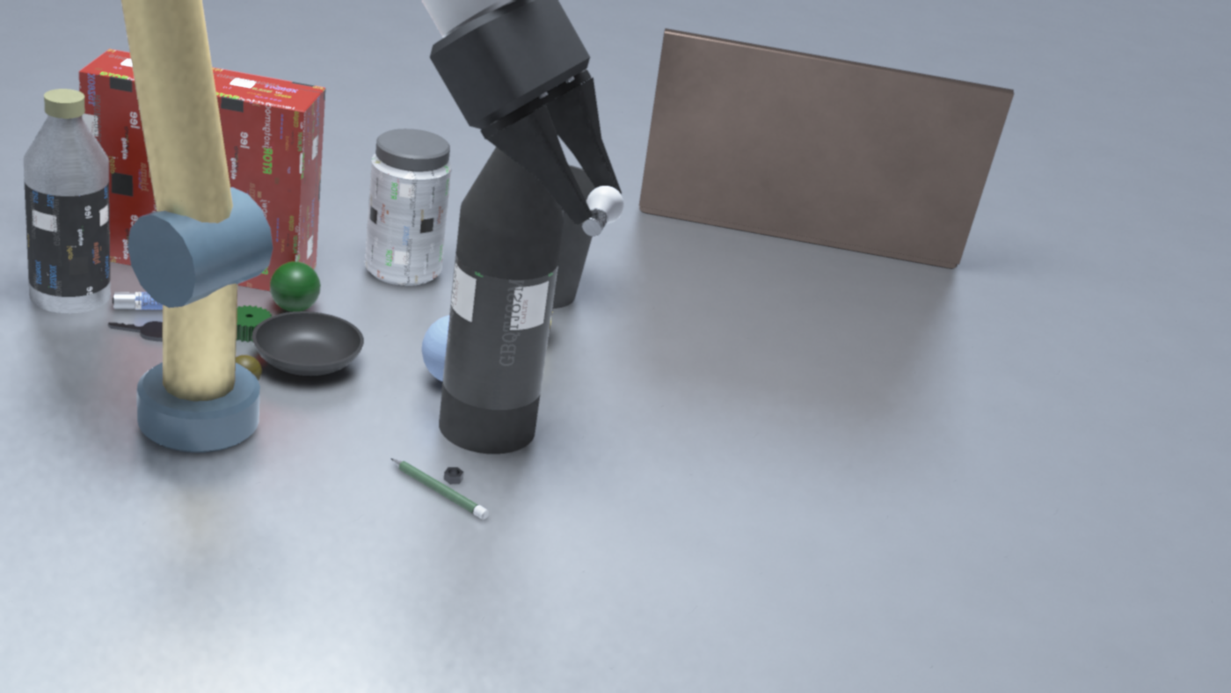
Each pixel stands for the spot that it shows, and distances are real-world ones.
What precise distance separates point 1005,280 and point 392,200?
2.106 feet

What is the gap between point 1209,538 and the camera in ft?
4.09

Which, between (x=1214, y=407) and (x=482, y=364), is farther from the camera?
(x=1214, y=407)

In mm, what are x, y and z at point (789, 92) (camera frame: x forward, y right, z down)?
(1523, 167, -244)

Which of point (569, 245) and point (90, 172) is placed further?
point (569, 245)

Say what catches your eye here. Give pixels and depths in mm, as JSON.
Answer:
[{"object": "battery", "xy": [134, 301], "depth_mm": 1317}, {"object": "bowl", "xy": [308, 342], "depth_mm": 1309}]

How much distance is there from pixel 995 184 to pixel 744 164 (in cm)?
41.9

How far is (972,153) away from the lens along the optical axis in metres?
1.53

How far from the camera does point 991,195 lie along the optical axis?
182.3 cm

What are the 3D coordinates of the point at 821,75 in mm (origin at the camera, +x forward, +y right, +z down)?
(1505, 196, -257)

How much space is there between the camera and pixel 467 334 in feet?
3.83

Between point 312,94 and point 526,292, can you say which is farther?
point 312,94

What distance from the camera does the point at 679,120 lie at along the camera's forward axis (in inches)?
61.52

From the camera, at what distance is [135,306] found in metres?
1.32

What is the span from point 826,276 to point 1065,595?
1.646 ft

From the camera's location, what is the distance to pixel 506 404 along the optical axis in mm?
1190

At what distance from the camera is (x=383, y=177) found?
4.524 ft

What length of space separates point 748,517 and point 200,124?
484 millimetres
